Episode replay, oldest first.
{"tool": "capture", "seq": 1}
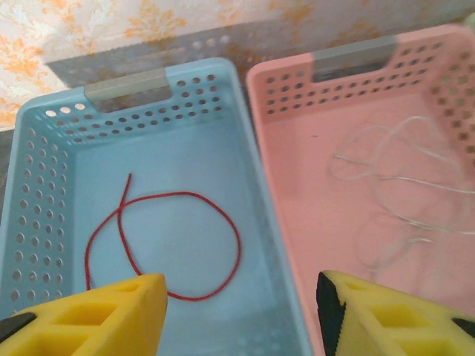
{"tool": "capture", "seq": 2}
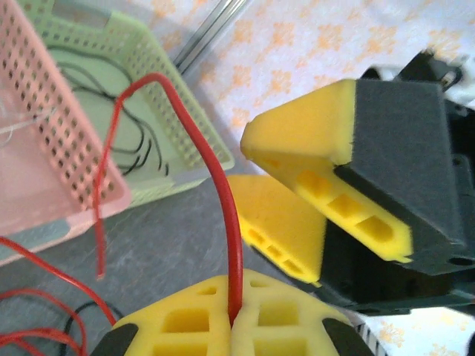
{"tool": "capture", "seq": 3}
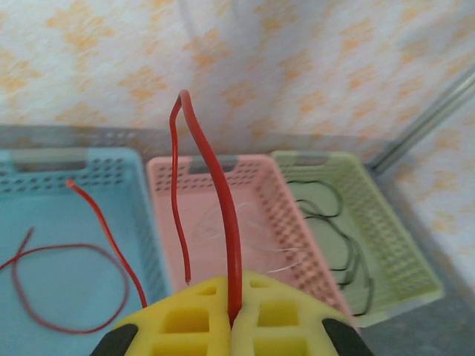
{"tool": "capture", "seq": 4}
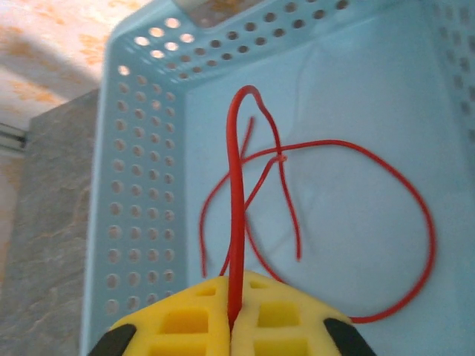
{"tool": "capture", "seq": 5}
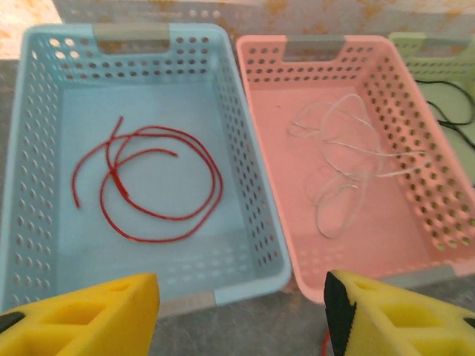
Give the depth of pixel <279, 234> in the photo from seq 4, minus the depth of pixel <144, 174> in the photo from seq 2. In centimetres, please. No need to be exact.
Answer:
-21 centimetres
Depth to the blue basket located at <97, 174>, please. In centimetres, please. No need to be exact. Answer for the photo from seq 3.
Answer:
40 centimetres
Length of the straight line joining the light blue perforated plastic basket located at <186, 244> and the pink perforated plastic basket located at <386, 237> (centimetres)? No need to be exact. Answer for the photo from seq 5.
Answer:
23 centimetres
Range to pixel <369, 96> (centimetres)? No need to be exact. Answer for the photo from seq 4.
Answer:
19 centimetres
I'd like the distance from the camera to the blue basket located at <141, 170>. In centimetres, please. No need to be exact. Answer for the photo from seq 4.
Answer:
21 centimetres
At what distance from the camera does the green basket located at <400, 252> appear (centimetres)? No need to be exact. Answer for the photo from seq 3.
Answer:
51 centimetres
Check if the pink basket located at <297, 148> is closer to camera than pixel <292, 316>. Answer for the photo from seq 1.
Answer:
no
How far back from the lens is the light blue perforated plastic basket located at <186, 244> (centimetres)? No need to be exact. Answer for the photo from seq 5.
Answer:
31 centimetres
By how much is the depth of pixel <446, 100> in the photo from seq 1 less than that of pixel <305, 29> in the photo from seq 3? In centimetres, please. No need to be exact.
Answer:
9 centimetres
